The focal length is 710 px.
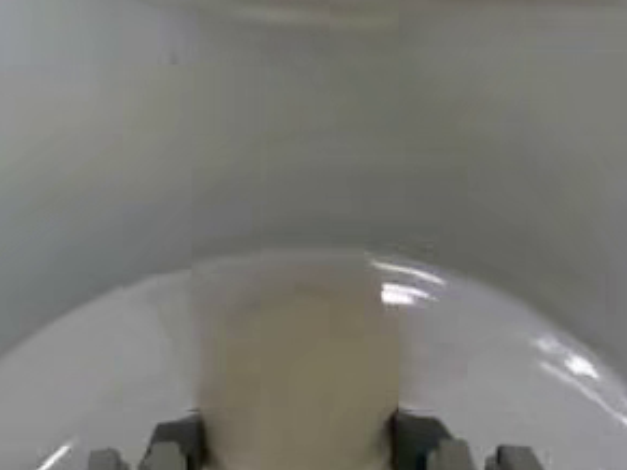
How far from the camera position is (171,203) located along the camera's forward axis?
24.8cm

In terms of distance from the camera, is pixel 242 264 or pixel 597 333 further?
pixel 597 333

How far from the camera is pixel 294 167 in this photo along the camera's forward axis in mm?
257

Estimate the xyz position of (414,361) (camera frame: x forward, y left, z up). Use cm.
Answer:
(24.8, -3.5, -4.4)

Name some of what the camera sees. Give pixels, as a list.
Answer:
- bun (294, 389)

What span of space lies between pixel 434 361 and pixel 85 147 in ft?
0.47

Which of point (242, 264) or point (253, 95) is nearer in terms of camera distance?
point (242, 264)

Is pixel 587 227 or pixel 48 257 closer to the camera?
pixel 48 257

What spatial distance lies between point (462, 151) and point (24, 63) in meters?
0.16

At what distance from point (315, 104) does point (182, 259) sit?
7.3 centimetres

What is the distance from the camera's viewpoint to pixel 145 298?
222 millimetres

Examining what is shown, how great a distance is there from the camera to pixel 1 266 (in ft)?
0.78

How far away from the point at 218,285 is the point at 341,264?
0.04 meters

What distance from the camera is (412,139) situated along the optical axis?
10.42 inches

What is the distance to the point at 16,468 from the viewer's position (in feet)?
0.73

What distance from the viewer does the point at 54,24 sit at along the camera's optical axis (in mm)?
243

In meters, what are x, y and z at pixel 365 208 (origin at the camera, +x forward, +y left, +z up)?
(0.261, -0.018, 0.010)

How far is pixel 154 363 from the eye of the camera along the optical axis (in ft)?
0.75
